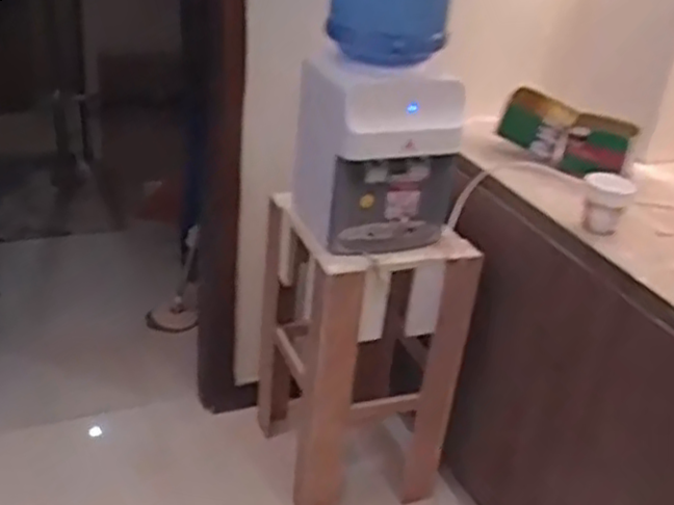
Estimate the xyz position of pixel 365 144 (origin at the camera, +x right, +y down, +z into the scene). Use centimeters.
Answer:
(5.8, -21.9, 156.0)

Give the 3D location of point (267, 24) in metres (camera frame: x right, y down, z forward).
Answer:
(-0.164, -0.542, 1.820)

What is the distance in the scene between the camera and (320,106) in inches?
64.48

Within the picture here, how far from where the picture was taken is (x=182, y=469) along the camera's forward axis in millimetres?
2255

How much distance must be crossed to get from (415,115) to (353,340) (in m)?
0.541

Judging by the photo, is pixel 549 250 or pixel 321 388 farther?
pixel 321 388

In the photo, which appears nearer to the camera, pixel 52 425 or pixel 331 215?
pixel 331 215

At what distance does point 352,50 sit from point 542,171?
580 mm

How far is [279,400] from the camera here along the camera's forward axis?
2242 mm

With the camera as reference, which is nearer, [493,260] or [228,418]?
[493,260]

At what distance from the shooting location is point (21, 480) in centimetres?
210.6

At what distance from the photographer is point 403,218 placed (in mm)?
1793

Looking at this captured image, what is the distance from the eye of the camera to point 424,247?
5.899 ft

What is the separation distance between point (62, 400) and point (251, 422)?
23.70 inches

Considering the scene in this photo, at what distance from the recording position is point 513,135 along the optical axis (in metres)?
2.013

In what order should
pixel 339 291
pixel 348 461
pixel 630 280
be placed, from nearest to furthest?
pixel 630 280
pixel 339 291
pixel 348 461

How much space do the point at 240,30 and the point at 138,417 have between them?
1.226 m

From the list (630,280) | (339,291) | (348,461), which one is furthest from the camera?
(348,461)

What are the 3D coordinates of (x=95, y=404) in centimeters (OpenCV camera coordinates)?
(-77.0, 48.5, 243.3)

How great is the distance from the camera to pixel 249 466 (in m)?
2.219

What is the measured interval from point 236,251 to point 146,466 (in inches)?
27.73

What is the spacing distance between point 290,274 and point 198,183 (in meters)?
0.438

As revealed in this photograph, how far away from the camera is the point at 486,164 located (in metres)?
2.033
